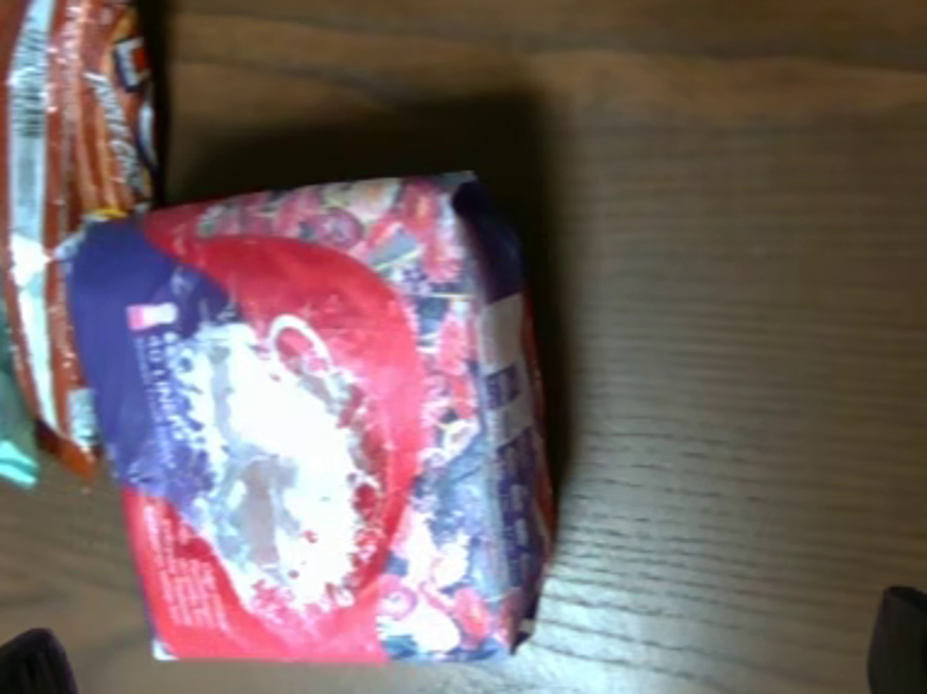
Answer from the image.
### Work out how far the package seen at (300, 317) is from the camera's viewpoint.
About 7.6 inches.

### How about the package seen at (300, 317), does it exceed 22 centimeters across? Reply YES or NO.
NO.

